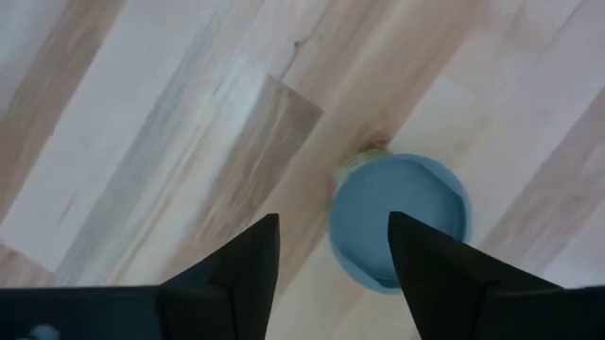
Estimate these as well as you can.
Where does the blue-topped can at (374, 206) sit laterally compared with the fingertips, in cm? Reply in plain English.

The left-right offset of the blue-topped can at (374, 206) with respect to the end effector is 2.2 centimeters to the right.

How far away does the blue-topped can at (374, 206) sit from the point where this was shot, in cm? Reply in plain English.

Seen from the camera, the blue-topped can at (374, 206) lies at a depth of 14.1 centimeters.

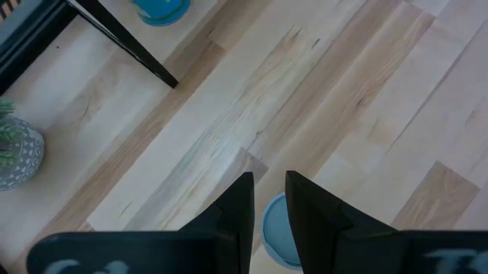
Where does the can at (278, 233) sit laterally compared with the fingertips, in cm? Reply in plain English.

The left-right offset of the can at (278, 233) with respect to the end effector is 1.8 centimeters to the right.

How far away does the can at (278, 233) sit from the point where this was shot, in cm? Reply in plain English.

Seen from the camera, the can at (278, 233) lies at a depth of 21.4 centimeters.

